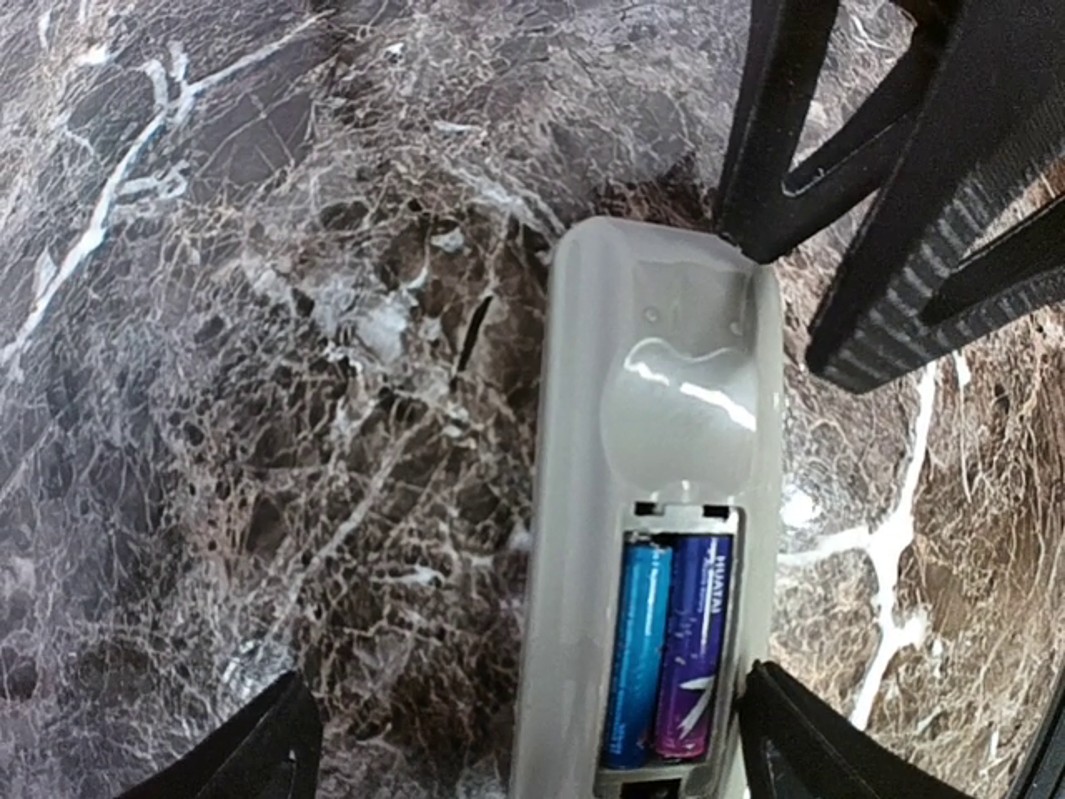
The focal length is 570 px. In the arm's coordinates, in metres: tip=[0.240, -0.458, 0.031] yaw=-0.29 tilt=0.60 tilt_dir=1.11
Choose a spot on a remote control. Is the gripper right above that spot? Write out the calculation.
Remote control: pixel (656, 500)
Spot straight below the gripper: (532, 704)
Error right in the image ≈ 0.021 m
Error up in the image ≈ 0.037 m
Image right, in the arm's axes = (cos(yaw), sin(yaw)) = (cos(-0.29), sin(-0.29)) = (0.958, -0.286)
Image up, in the arm's axes = (-sin(yaw), cos(yaw)) = (0.286, 0.958)
Move = error right × image right + error up × image up = 0.021 × (0.958, -0.286) + 0.037 × (0.286, 0.958) = (0.031, 0.029) m
New position = tip + move = (0.240, -0.458) + (0.031, 0.029) = (0.271, -0.429) m
Distance to move = √(0.031² + 0.029²) = 0.042 m
Lined up (within 0.02 m)? 0.042 ≥ 0.02, so no
